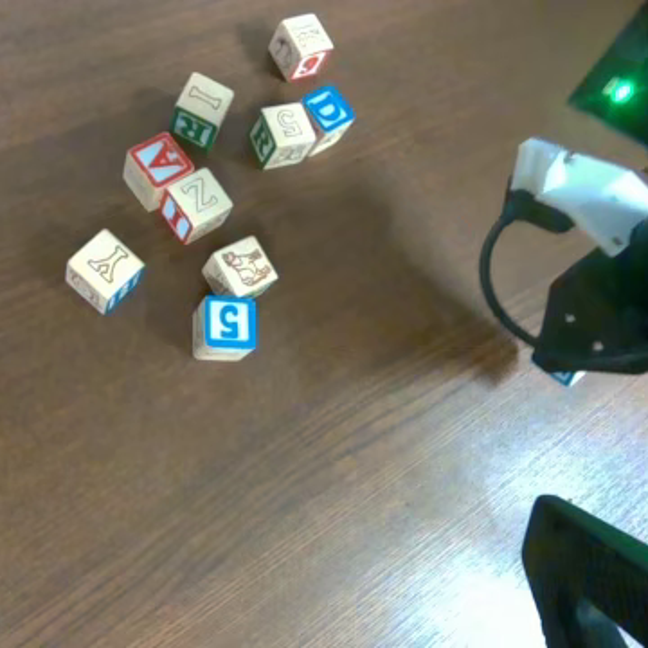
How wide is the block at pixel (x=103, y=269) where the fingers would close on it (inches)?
About 1.3 inches, judging by the image.
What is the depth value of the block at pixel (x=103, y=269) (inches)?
12.5 inches, roughly.
